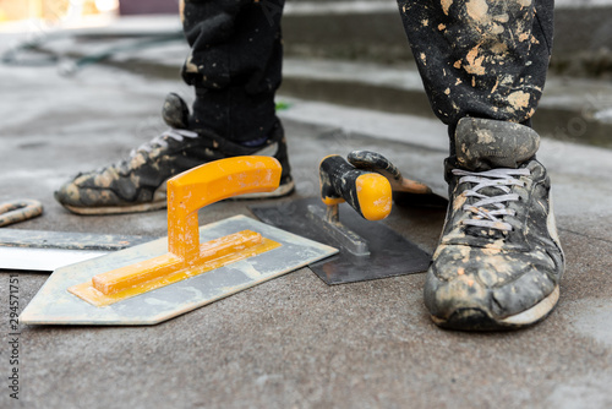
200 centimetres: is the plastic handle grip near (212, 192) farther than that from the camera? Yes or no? no
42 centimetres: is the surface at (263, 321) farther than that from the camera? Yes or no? yes
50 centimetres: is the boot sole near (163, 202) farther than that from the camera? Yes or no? yes
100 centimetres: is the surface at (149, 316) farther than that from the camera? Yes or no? no
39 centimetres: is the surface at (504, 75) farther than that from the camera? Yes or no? yes
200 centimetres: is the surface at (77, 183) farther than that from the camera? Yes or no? no
